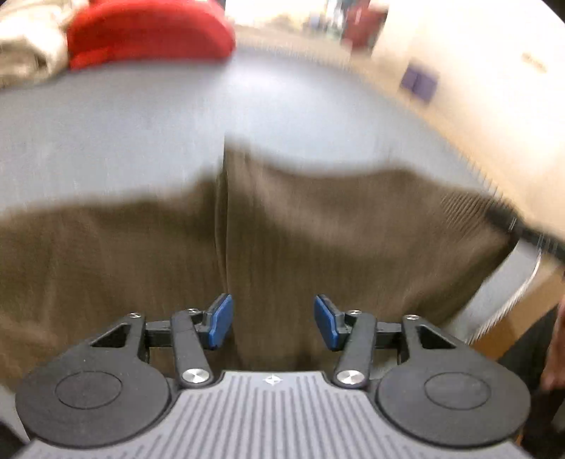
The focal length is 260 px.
**In three-dimensional space, how far apart are the spot at (x=443, y=52) and the spot at (x=303, y=155)? Roughly is fine. Write numbers in words.**
One hundred seventy-four centimetres

**In three-dimensional space, how far apart are the spot at (x=332, y=95) and the spot at (x=94, y=90)? Roughly is fine. Write numbers in words.**
Eighty-four centimetres

**In three-dimensional space, how far apart are the spot at (x=324, y=450) and the spot at (x=461, y=355)? Roughly is fine. Write numbers in words.**
Five centimetres

